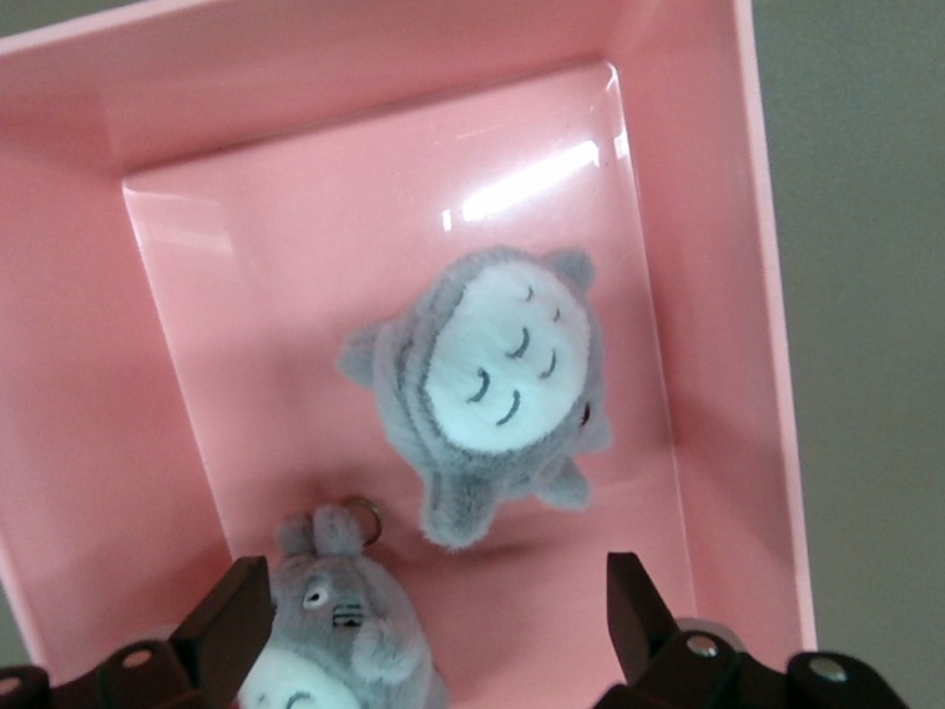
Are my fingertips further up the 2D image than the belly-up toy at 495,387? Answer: No.
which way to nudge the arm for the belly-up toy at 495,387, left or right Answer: Right.
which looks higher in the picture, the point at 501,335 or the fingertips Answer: The point at 501,335.
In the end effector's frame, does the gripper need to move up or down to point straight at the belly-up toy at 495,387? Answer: Up.
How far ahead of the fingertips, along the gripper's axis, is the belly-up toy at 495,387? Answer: 2.1 centimeters.
